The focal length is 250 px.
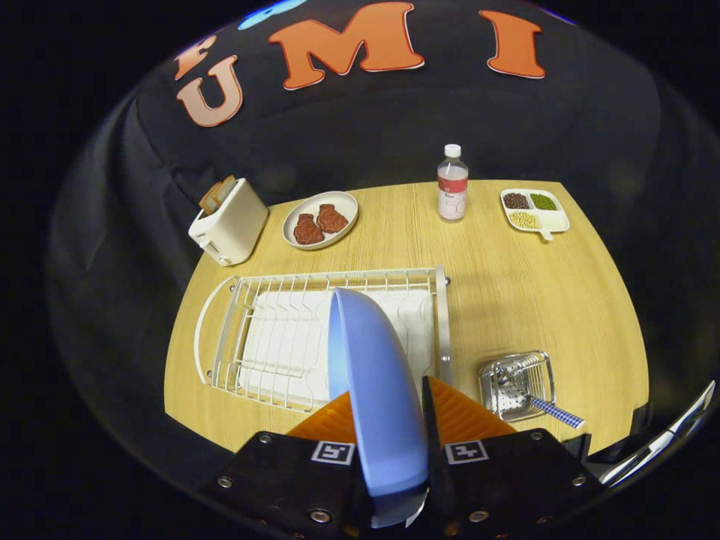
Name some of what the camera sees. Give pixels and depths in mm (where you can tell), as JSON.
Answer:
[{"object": "light blue plate", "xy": [376, 375]}, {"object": "wooden table", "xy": [514, 292], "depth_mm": 352}, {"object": "water bottle", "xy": [452, 184]}, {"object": "white wire dish rack", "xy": [266, 341]}, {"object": "small metal basket", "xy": [517, 382], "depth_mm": 246}, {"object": "white toaster", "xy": [229, 222], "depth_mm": 510}]

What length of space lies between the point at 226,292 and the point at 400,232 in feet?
1.46

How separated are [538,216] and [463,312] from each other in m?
0.30

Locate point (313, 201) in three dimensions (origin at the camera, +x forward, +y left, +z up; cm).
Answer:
(62.1, 12.6, 20.6)

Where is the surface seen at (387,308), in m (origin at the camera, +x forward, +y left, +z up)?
(0.392, -0.043, -0.072)

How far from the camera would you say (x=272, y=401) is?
1.057ft

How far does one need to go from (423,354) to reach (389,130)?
22.73 inches

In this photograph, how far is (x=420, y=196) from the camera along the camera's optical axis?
55.9 cm

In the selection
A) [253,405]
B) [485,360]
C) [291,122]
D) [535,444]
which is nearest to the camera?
[535,444]

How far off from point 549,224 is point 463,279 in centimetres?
24.9

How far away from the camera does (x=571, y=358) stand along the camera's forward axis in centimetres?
25.0

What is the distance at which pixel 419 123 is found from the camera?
1.595 ft

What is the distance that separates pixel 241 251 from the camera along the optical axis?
1.845 feet

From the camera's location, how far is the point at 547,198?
0.43 metres

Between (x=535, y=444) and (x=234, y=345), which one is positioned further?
(x=234, y=345)

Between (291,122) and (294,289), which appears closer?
(294,289)

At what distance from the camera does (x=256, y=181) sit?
2.433 feet

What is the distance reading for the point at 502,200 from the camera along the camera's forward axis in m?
0.46
